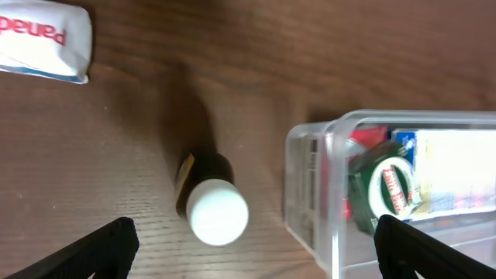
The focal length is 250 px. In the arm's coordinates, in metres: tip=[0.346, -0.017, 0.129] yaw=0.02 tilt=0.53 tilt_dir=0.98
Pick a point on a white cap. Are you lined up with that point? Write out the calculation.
White cap: at (211, 205)
Spot straight below the gripper: (229, 208)
Offset right in the picture: about -0.009 m
Offset up in the picture: about 0.002 m
Picture right, in the arm's axes = (cos(yaw), sin(yaw)) = (cos(0.02), sin(0.02)) = (1.000, 0.020)
Picture up, in the arm's axes = (-sin(yaw), cos(yaw)) = (-0.020, 1.000)
Move = offset right * picture right + offset up * picture up = -0.009 * (1.000, 0.020) + 0.002 * (-0.020, 1.000) = (-0.009, 0.002) m
Target = tip + move = (0.346, -0.017) + (-0.009, 0.002) = (0.337, -0.015) m
Length of the move = sqrt((-0.009)^2 + 0.002^2) = 0.009 m
Lined up (within 0.02 m)? 0.009 < 0.02, so yes
